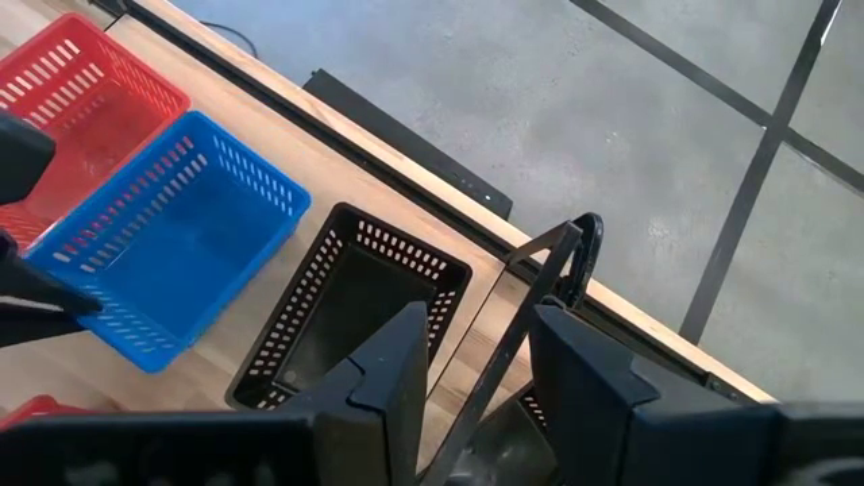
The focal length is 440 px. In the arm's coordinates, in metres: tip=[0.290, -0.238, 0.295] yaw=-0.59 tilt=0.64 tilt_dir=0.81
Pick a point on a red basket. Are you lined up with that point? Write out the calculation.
Red basket: pixel (78, 88)
Spot straight below the gripper: (410, 352)
Error right in the image: about -0.279 m
Error up in the image: about 0.206 m
Image right, in the arm's axes = (cos(yaw), sin(yaw)) = (cos(-0.59), sin(-0.59)) = (0.831, -0.556)
Image up, in the arm's axes = (-sin(yaw), cos(yaw)) = (0.556, 0.831)
Move = error right * image right + error up * image up = -0.279 * (0.831, -0.556) + 0.206 * (0.556, 0.831) = (-0.117, 0.326) m
New position = tip + move = (0.290, -0.238) + (-0.117, 0.326) = (0.173, 0.088) m
Distance to move = sqrt((-0.117)^2 + 0.326^2) = 0.346 m
Lined up (within 0.02 m)? 0.346 >= 0.02, so no
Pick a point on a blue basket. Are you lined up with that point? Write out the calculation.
Blue basket: pixel (172, 235)
Spot straight below the gripper: (410, 352)
Error right in the image: about -0.200 m
Error up in the image: about 0.092 m
Image right, in the arm's axes = (cos(yaw), sin(yaw)) = (cos(-0.59), sin(-0.59)) = (0.831, -0.556)
Image up, in the arm's axes = (-sin(yaw), cos(yaw)) = (0.556, 0.831)
Move = error right * image right + error up * image up = -0.200 * (0.831, -0.556) + 0.092 * (0.556, 0.831) = (-0.115, 0.188) m
New position = tip + move = (0.290, -0.238) + (-0.115, 0.188) = (0.175, -0.050) m
Distance to move = sqrt((-0.115)^2 + 0.188^2) = 0.220 m
Lined up (within 0.02 m)? 0.220 >= 0.02, so no
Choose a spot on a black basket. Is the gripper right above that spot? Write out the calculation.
Black basket: pixel (370, 270)
Spot straight below the gripper: (410, 352)
Error right in the image: about -0.036 m
Error up in the image: about 0.066 m
Image right, in the arm's axes = (cos(yaw), sin(yaw)) = (cos(-0.59), sin(-0.59)) = (0.831, -0.556)
Image up, in the arm's axes = (-sin(yaw), cos(yaw)) = (0.556, 0.831)
Move = error right * image right + error up * image up = -0.036 * (0.831, -0.556) + 0.066 * (0.556, 0.831) = (0.007, 0.075) m
New position = tip + move = (0.290, -0.238) + (0.007, 0.075) = (0.297, -0.163) m
Distance to move = sqrt(0.007^2 + 0.075^2) = 0.075 m
Lined up (within 0.02 m)? 0.075 >= 0.02, so no
